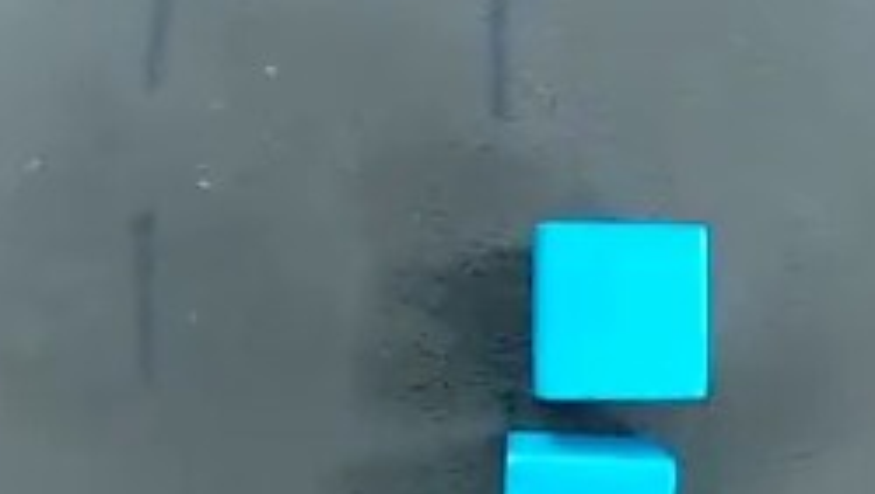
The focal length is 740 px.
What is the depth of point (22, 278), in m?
0.15
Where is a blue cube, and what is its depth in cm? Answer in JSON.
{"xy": [617, 282], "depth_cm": 12.7}
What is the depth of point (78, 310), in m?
0.15
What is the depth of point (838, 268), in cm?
15.8
